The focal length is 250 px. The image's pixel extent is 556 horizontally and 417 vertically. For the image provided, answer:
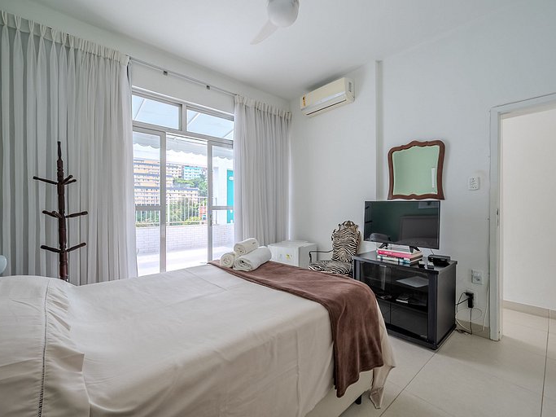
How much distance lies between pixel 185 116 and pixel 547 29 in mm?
3723

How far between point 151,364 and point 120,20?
3.07 metres

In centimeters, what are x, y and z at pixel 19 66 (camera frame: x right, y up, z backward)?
(-219, 121, -228)

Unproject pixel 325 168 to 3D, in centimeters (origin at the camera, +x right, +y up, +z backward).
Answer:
(72, 61, -381)

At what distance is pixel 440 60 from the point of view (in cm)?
264

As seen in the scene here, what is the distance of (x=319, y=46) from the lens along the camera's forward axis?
2.85 metres

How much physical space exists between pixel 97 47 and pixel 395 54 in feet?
10.6

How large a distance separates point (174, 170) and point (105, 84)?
1.11m

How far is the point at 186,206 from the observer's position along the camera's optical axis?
11.2 feet

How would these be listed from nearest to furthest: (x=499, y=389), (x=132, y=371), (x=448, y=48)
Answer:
(x=132, y=371)
(x=499, y=389)
(x=448, y=48)

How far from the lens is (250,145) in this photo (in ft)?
12.5

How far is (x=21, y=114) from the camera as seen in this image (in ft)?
7.51

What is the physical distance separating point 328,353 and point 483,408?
1.14 m

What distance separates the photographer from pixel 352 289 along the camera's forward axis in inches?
60.1

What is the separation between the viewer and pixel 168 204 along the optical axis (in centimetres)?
327

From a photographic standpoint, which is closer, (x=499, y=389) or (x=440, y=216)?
(x=499, y=389)

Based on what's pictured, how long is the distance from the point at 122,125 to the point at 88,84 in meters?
0.44

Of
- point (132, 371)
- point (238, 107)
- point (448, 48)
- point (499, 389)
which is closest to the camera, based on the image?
point (132, 371)

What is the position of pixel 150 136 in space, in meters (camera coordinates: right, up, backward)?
(-1.53, 0.87, -3.14)

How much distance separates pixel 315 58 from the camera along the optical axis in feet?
10.2

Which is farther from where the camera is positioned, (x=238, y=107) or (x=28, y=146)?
(x=238, y=107)

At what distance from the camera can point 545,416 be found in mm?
1427
